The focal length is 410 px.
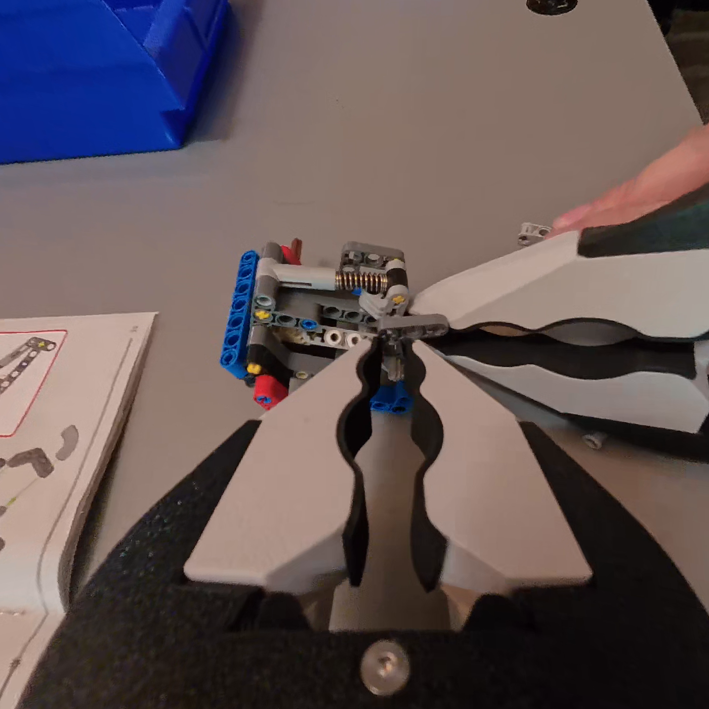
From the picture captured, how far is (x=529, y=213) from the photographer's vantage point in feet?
0.701

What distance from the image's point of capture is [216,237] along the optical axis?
0.791ft

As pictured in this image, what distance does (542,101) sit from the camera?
25.5cm

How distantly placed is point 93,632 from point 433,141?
0.270 metres

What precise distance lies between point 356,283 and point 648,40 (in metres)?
0.290

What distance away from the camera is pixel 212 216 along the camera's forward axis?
0.250m

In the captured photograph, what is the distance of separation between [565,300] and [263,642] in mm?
110

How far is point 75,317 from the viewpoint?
0.744 ft

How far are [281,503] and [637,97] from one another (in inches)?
12.16

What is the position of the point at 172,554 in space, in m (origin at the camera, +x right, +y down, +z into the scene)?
(-0.030, 0.033, 0.067)

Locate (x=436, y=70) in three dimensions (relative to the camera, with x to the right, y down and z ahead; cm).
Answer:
(5.8, -19.0, 28.8)

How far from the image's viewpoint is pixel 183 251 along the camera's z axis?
240 mm

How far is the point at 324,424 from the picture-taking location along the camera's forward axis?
95 millimetres

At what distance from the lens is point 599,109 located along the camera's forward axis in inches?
9.61

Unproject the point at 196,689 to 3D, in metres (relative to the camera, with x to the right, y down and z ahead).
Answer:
(-0.018, 0.040, 0.047)

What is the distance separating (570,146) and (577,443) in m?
0.177

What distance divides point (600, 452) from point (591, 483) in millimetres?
89

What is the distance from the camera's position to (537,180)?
0.224 meters
